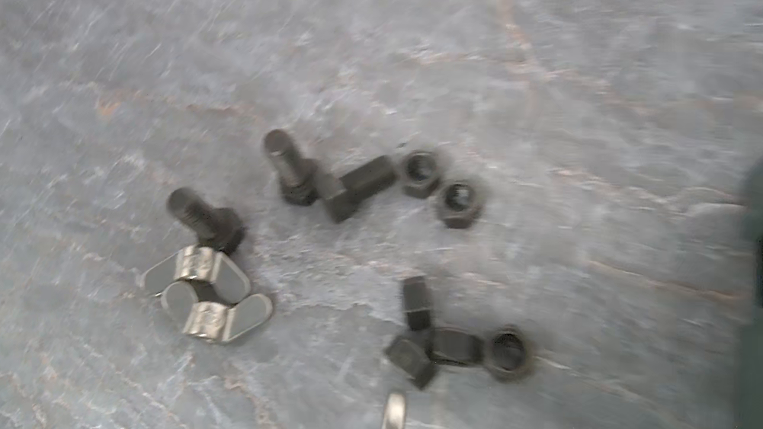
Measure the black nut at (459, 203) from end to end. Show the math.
Real size ≈ 2.3 cm
Endpoints: (459, 179), (459, 228)
Apparent size = 228 - 179 = 49 px
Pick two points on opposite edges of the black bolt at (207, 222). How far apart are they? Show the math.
Real size ≈ 4.1 cm
Endpoints: (167, 203), (241, 239)
Apparent size = sqrt((241 - 167)^2 + (239 - 203)^2) = 82 px
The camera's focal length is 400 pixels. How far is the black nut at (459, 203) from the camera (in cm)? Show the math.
Depth = focal length * real size / apparent size = 400 * 2.3 / 49 = 18.8 cm
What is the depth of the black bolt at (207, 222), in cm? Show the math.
Depth = focal length * real size / apparent size = 400 * 4.1 / 82 = 20.0 cm
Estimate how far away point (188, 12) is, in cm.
30.6
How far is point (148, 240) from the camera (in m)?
0.24
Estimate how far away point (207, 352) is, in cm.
20.9
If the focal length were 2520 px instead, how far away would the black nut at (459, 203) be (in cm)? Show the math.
Depth = focal length * real size / apparent size = 2520 * 2.3 / 49 = 118.3 cm
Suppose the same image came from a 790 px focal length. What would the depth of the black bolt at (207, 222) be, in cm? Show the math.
Depth = focal length * real size / apparent size = 790 * 4.1 / 82 = 39.5 cm
